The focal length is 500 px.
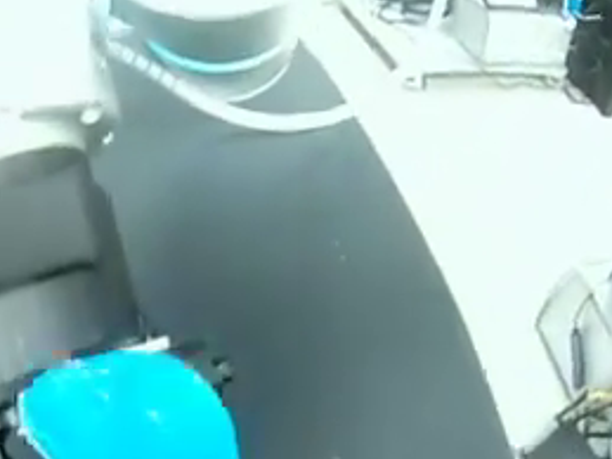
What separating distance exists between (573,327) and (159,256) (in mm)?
873

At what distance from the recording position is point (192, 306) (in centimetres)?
28.7

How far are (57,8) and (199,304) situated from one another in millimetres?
188

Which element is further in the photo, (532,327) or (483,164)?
(483,164)

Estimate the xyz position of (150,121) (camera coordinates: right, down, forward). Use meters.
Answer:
(-0.125, -0.094, 0.402)

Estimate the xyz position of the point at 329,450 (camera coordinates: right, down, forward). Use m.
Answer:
(0.016, 0.109, 0.235)

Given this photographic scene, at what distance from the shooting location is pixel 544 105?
172.9cm

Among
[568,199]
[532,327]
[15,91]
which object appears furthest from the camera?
[568,199]

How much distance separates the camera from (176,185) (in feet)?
1.15

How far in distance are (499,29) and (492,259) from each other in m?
0.89

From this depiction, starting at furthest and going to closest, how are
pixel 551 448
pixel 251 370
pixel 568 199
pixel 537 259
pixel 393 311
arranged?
pixel 568 199 > pixel 537 259 > pixel 551 448 > pixel 393 311 > pixel 251 370

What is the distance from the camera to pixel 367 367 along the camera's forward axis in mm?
265

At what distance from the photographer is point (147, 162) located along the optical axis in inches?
14.54

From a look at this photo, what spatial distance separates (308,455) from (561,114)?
1.87m

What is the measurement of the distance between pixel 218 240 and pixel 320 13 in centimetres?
202.6

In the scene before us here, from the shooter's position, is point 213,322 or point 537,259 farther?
point 537,259

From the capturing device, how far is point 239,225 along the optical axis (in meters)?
0.33

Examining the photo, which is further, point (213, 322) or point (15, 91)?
point (213, 322)

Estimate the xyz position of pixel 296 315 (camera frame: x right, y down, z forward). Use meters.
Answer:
(-0.005, 0.049, 0.284)

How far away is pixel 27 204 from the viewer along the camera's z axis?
14.1cm

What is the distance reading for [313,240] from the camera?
32.1 cm

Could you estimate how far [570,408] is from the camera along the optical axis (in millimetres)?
863

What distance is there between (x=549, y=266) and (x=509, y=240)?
0.432ft
